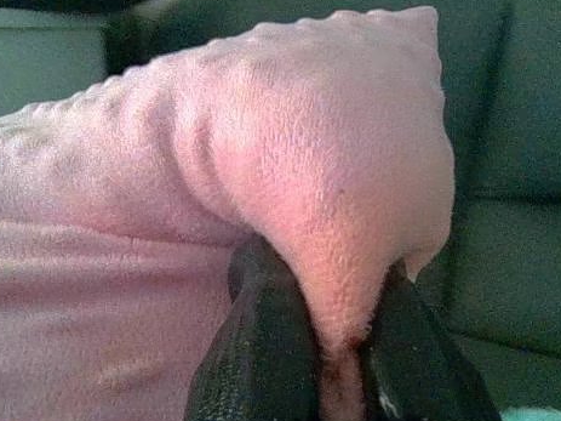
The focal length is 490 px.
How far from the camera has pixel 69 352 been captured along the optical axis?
0.093m

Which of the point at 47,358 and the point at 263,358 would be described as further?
the point at 47,358

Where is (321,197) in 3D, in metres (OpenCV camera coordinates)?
(0.006, -0.002, 0.075)

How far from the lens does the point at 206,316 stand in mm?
105

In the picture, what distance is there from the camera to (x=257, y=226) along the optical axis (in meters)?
0.091

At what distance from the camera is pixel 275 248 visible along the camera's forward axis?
8.3cm

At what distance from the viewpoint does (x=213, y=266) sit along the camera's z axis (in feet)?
0.367

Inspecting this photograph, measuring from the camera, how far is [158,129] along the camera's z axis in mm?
111

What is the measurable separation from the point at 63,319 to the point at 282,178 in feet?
0.182

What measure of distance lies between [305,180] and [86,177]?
65 mm

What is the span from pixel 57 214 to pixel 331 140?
0.076 meters

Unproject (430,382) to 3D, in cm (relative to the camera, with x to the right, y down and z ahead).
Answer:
(1.8, 2.1, 6.0)

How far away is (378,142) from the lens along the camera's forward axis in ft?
0.266

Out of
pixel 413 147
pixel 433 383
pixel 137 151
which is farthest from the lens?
pixel 137 151

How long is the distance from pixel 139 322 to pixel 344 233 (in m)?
0.053

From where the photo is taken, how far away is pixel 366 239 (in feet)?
0.239

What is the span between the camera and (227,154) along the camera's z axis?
0.095m

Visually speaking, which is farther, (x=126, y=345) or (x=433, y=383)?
(x=126, y=345)

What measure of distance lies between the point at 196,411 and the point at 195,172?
0.054m

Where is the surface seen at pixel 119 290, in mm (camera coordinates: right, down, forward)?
(-35, 18, 108)

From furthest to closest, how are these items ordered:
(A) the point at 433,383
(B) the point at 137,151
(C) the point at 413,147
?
(B) the point at 137,151 → (C) the point at 413,147 → (A) the point at 433,383

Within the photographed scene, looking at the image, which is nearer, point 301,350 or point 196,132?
point 301,350

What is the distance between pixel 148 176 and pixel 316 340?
0.059 meters
